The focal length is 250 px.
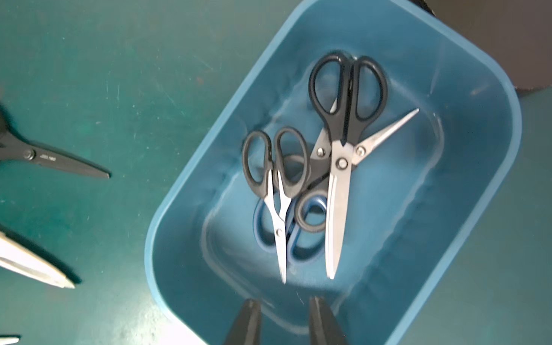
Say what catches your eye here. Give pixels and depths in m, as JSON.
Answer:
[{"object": "storage box", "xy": [158, 225], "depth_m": 0.167}]

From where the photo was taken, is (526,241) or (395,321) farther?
(526,241)

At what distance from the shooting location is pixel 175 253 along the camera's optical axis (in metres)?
0.189

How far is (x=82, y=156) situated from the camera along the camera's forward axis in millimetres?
241

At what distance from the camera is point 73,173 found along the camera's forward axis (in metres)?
0.240

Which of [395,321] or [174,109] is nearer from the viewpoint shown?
[395,321]

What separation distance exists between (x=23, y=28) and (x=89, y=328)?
0.283m

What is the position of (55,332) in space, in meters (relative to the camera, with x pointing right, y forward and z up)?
(-0.201, 0.228, -0.136)

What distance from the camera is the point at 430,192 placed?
0.688 ft

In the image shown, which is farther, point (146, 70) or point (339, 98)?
point (146, 70)

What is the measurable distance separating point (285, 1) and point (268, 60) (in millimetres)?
114

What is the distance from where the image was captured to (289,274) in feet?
0.726

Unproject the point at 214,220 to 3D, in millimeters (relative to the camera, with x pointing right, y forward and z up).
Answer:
(-55, 228, -41)

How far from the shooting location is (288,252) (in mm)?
215

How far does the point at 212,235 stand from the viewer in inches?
8.98

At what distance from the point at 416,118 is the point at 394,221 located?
0.087m

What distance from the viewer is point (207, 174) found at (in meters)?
0.189

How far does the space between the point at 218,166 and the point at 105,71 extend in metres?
0.159
